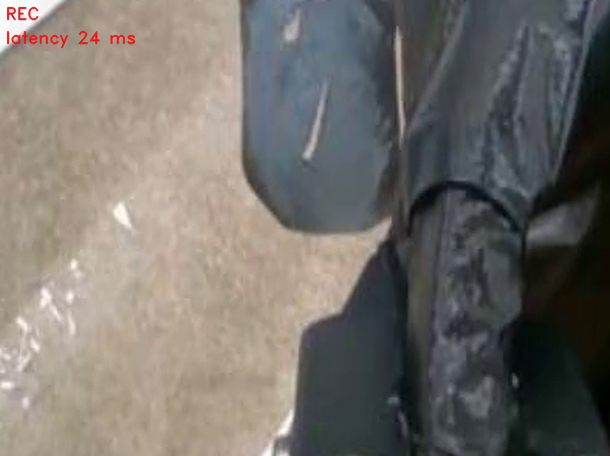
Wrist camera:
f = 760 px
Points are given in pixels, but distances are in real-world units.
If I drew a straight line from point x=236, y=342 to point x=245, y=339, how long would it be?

around 1.1 cm

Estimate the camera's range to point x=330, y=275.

around 79.3 cm

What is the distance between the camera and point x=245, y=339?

around 71.6 cm

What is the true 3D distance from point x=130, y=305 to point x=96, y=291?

around 3.0 cm

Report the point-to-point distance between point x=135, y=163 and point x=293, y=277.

around 17.6 cm

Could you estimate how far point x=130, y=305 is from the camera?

around 68.3 cm

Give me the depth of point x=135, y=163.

around 75.8 cm

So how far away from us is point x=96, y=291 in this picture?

around 67.6 cm

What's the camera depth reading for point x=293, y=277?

around 77.5 cm

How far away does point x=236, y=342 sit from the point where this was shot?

around 71.0 cm

